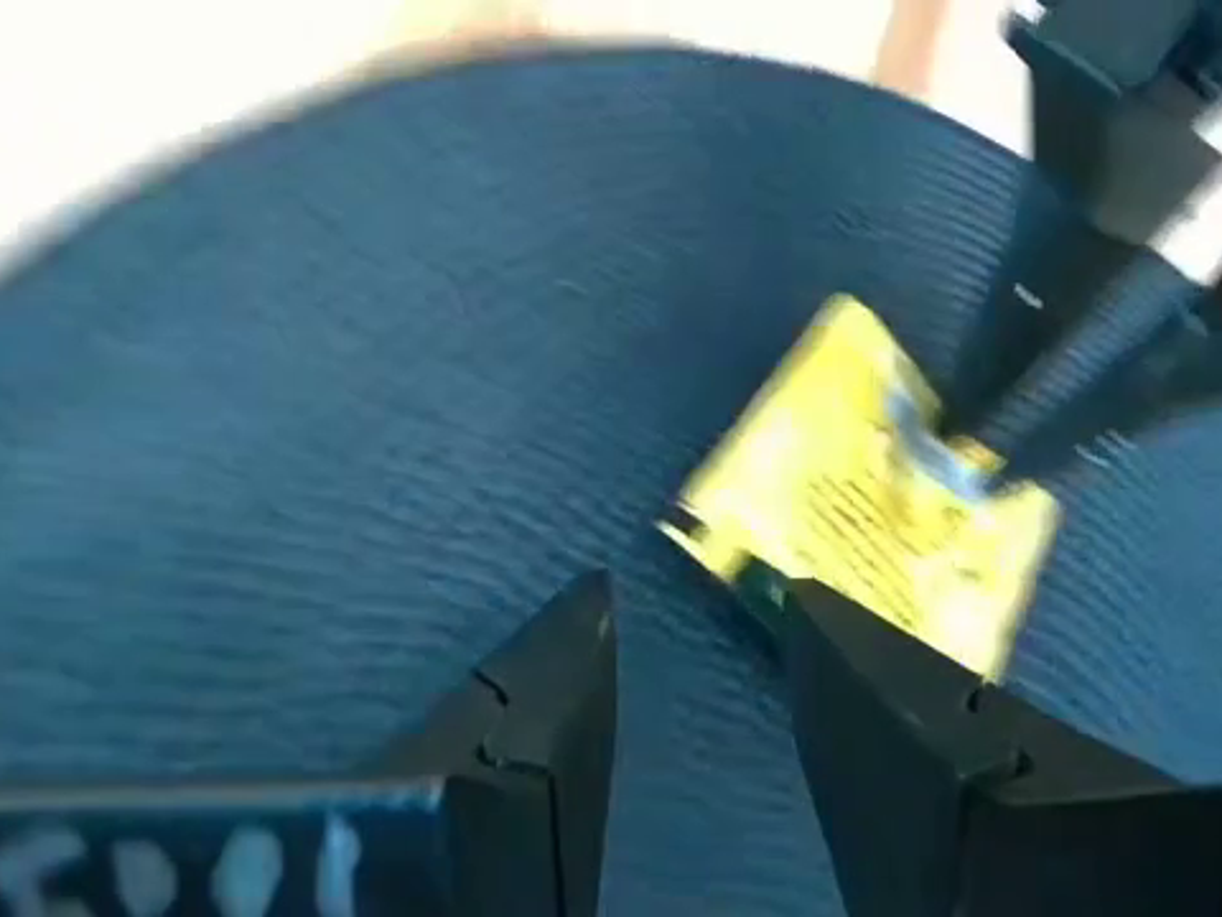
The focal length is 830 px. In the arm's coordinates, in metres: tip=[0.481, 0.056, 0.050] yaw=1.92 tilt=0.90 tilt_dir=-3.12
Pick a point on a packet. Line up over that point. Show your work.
Packet: at (871, 497)
Where the gripper would land: (634, 660)
Error right in the picture ≈ 0.045 m
Error up in the picture ≈ 0.033 m
Picture right, in the arm's axes = (cos(yaw), sin(yaw)) = (cos(1.92), sin(1.92)) = (-0.342, 0.940)
Picture up, in the arm's axes = (-sin(yaw), cos(yaw)) = (-0.940, -0.342)
Move = error right · picture right + error up · picture up = 0.045 · (-0.342, 0.940) + 0.033 · (-0.940, -0.342) = (-0.046, 0.031) m
Goal = tip + move = (0.481, 0.056) + (-0.046, 0.031) = (0.435, 0.087) m
Length of the move = √((-0.046)² + 0.031²) = 0.055 m
Lined up already (within 0.02 m)? 0.055 ≥ 0.02, so no
